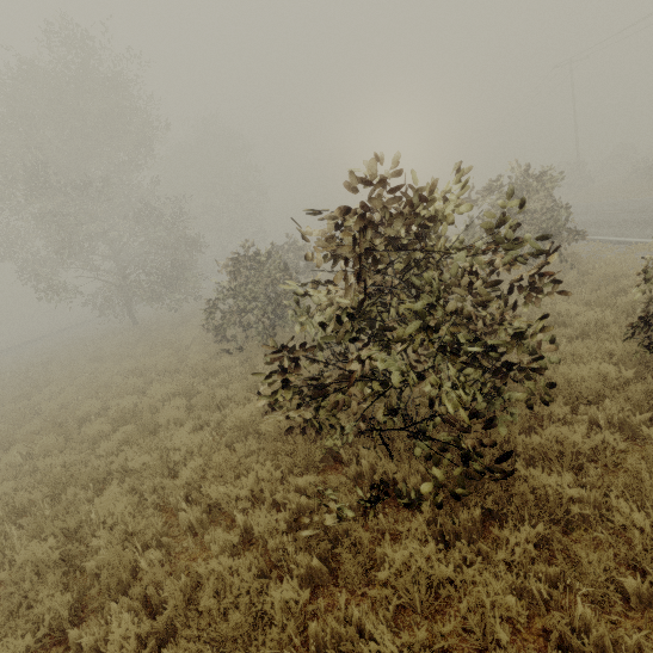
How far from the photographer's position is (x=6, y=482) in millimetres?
7299

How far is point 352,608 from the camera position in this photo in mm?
3508

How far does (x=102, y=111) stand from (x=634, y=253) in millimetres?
26536

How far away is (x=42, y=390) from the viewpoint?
15558mm

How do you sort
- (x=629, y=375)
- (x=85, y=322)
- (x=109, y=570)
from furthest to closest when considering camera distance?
(x=85, y=322) → (x=629, y=375) → (x=109, y=570)

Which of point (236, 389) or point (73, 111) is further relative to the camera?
point (73, 111)

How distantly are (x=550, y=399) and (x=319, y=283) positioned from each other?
3257mm

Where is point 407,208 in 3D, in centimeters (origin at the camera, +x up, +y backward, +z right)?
(119, -383, 81)

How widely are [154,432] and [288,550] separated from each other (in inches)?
225

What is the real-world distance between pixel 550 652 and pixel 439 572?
86cm

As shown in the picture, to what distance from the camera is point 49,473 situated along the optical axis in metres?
6.73

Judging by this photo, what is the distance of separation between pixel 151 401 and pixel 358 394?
24.3 feet

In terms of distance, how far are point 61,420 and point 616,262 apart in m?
16.5

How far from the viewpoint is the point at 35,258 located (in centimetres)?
2381

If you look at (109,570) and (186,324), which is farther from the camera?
(186,324)

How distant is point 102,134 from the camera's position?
22.6 metres

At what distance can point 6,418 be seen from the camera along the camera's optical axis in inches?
515

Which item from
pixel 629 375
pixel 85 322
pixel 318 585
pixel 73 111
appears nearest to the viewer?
pixel 318 585

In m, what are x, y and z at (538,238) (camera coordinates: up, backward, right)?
(0.82, -3.57, 1.97)

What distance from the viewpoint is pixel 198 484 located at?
20.1 feet

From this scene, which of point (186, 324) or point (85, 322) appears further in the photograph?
point (85, 322)

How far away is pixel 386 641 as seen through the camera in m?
2.79
